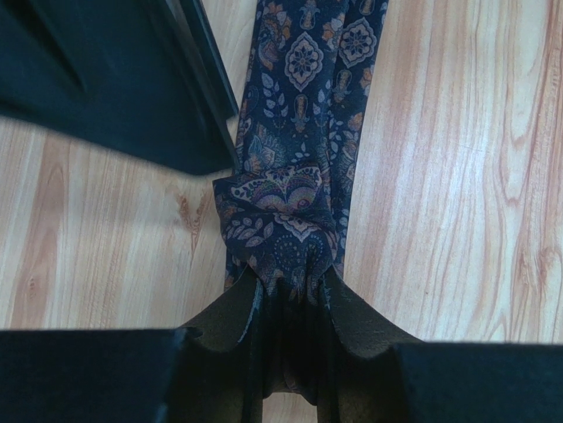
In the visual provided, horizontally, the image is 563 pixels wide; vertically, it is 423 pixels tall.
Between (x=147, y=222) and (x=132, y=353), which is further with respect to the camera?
(x=147, y=222)

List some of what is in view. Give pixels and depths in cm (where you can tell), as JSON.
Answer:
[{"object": "wooden table", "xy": [488, 176], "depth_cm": 15.1}, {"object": "navy paisley tie", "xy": [302, 132]}]

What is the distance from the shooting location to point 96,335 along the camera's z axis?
0.114 feet

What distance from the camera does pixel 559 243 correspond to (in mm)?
147

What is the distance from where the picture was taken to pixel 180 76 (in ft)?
0.258

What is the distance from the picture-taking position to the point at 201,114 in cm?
8.6

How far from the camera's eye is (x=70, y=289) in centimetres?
16.3

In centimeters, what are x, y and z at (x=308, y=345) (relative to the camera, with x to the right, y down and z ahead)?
(0.9, 4.2, 11.8)

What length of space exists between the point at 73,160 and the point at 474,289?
176 mm

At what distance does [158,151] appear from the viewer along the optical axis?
0.293 ft

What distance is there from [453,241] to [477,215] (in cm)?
1.4

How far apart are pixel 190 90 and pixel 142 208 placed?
9.4 centimetres

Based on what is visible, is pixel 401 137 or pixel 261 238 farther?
pixel 401 137

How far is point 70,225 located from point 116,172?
0.030m

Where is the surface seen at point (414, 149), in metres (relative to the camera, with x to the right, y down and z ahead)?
(0.055, -0.025, 0.155)

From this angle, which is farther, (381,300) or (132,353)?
(381,300)

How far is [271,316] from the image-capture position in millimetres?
115

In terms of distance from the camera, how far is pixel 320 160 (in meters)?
0.148
